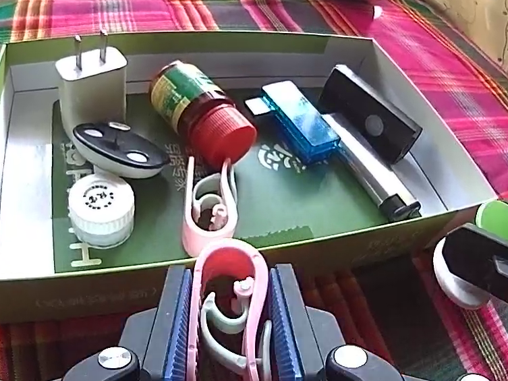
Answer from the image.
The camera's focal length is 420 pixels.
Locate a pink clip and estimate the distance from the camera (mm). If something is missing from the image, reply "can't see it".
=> (231,299), 122 mm
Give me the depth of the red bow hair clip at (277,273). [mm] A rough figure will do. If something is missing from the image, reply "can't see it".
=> can't see it
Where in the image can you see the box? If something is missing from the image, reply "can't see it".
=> (92,299)
